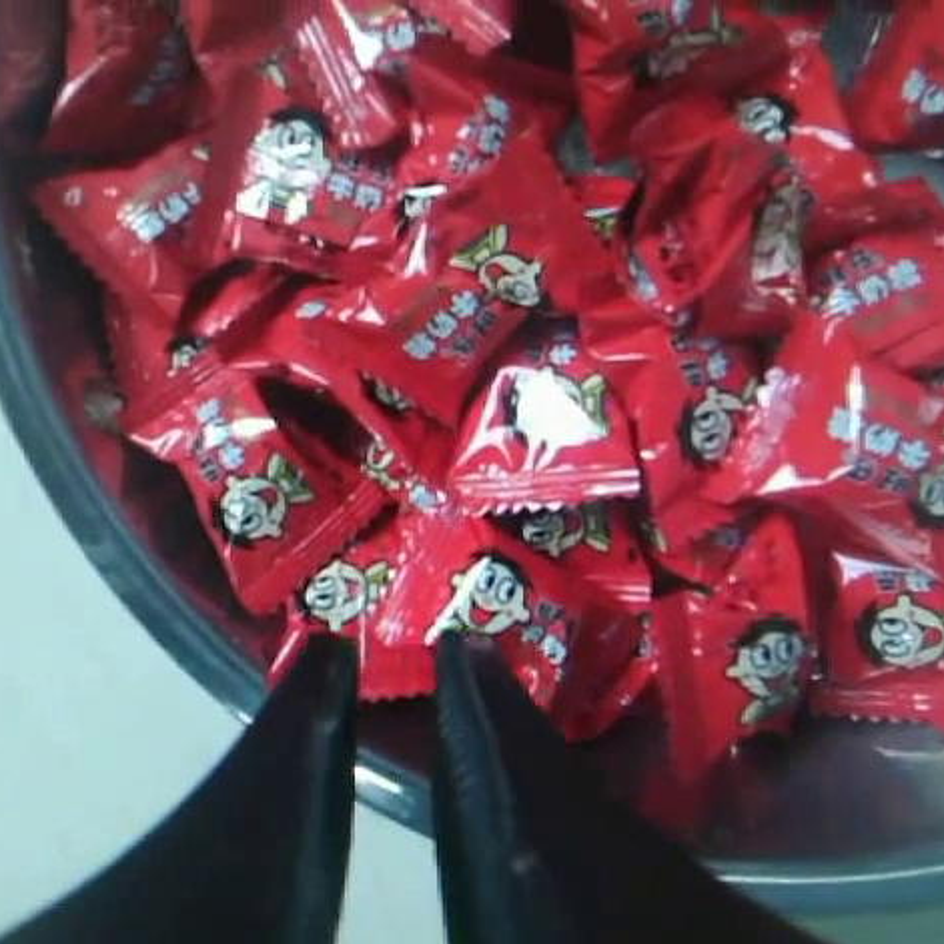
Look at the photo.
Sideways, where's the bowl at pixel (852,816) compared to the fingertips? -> 7.0 cm to the right.
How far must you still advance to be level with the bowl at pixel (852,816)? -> 2.1 cm.
